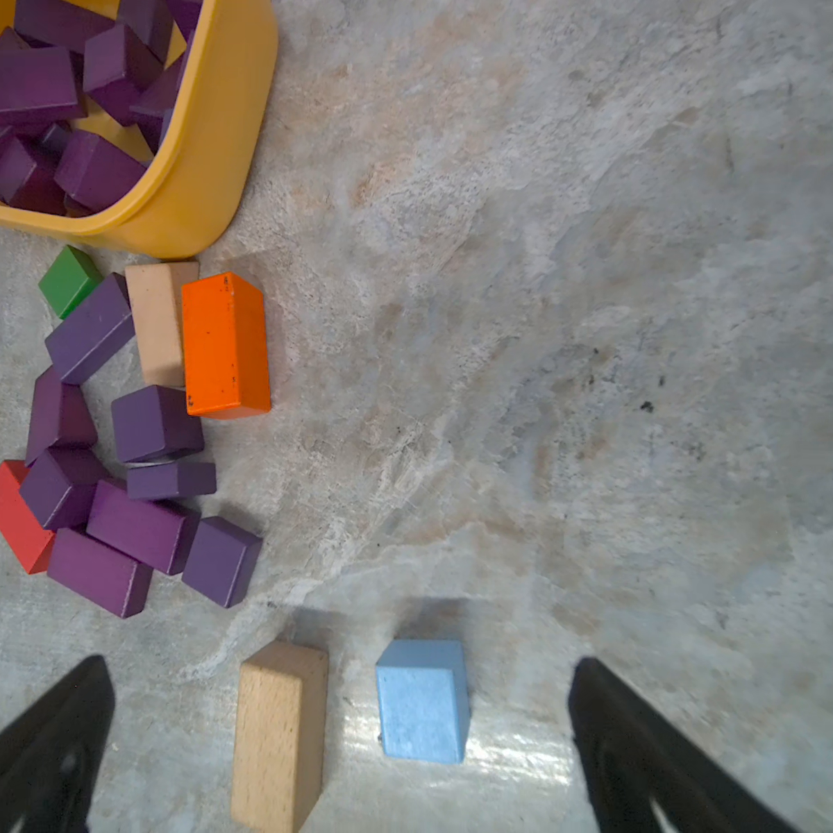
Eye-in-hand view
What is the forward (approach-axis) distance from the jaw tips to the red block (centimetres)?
16.6
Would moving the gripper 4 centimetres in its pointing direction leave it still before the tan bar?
yes
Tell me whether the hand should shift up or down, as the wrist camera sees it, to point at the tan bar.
down
